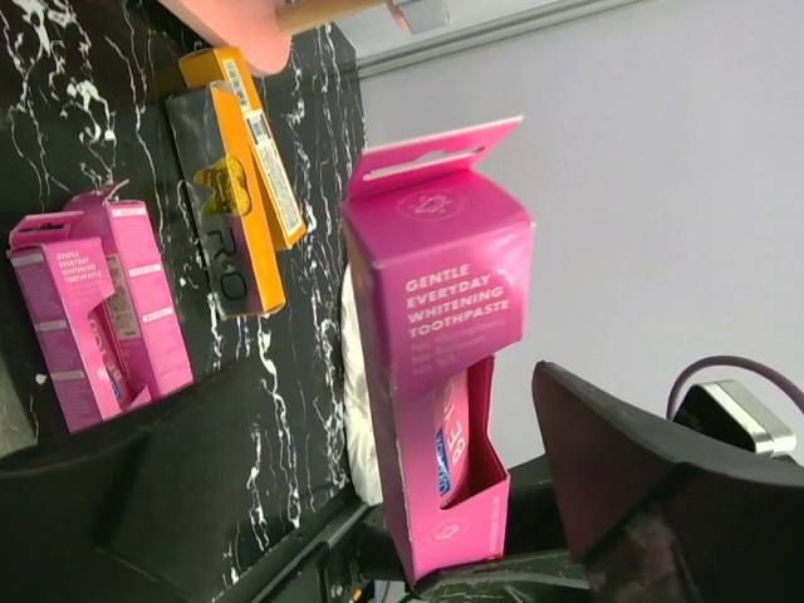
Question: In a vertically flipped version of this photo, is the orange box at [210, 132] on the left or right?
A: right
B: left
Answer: B

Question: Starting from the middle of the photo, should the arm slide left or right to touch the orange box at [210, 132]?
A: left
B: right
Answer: A

